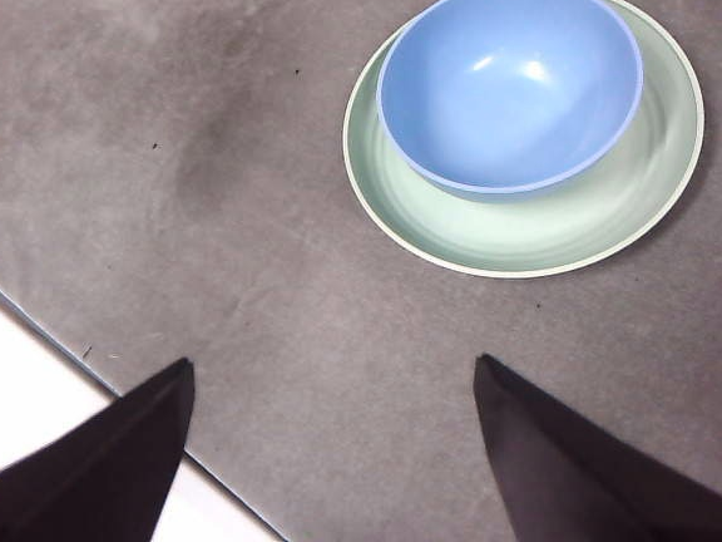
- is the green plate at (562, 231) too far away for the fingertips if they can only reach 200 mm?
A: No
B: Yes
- B
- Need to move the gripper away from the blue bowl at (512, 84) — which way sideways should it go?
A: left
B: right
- A
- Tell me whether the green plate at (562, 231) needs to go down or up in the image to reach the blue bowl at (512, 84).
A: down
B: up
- B
